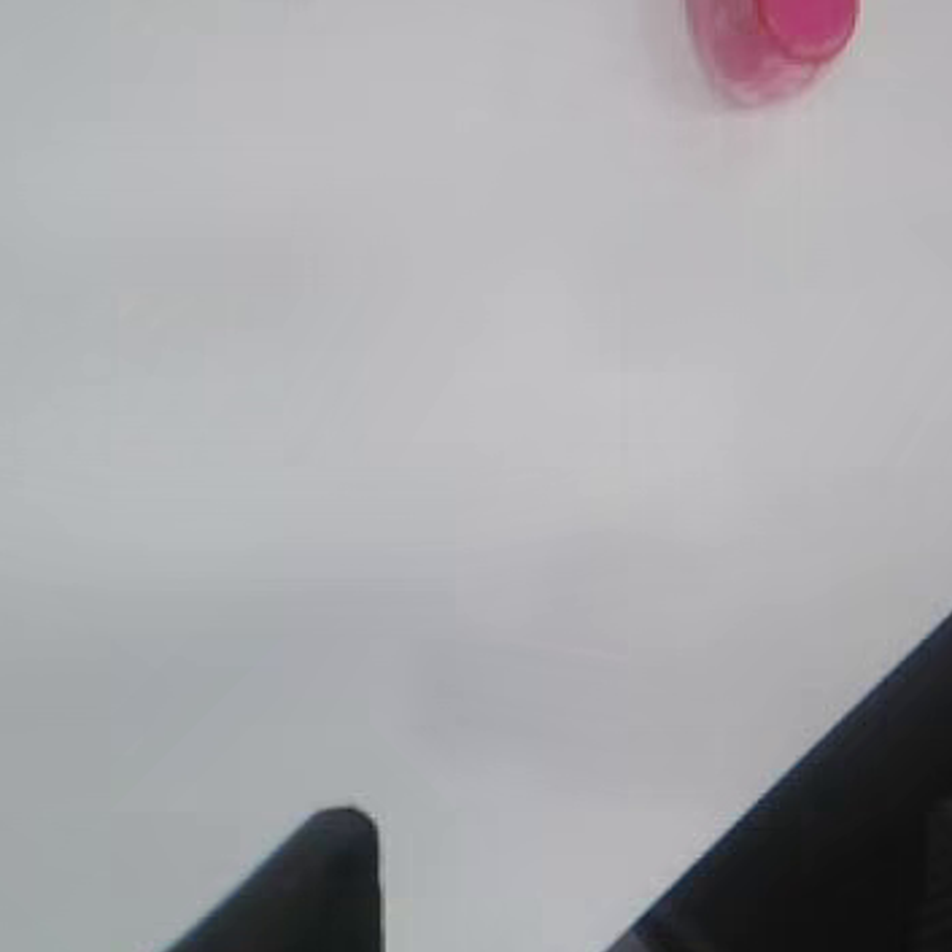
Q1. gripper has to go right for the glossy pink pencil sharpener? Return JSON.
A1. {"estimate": true}

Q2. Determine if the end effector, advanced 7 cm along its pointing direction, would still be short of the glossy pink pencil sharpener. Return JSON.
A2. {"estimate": true}

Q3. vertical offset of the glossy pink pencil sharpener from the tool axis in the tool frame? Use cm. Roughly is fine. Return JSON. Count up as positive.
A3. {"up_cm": 8}

